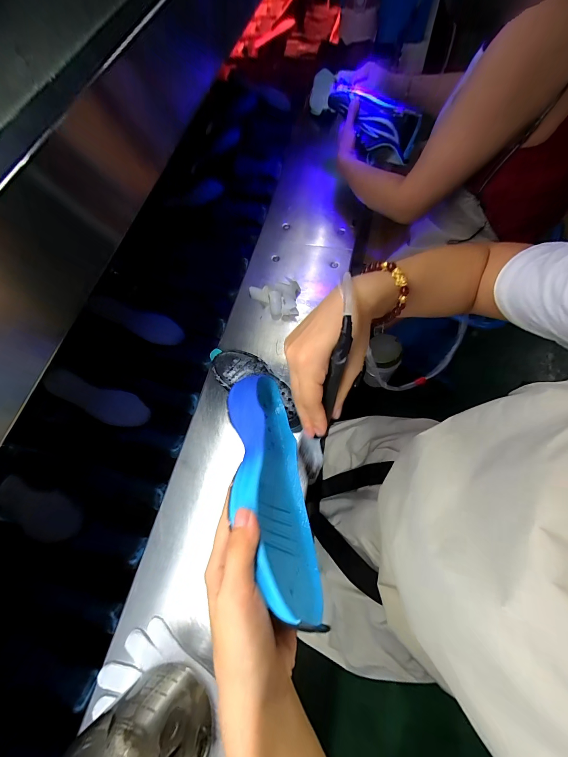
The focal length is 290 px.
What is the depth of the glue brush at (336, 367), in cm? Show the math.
Edge pixels: (351, 280), (302, 483)
True size across the view: about 18.8 cm
Size in pixels = sqrt((351 - 302)^2 + (483 - 280)^2) = 209 px
Depth = focal length * true size / size in pixels = 290 * 18.8 / 209 = 26.1 cm
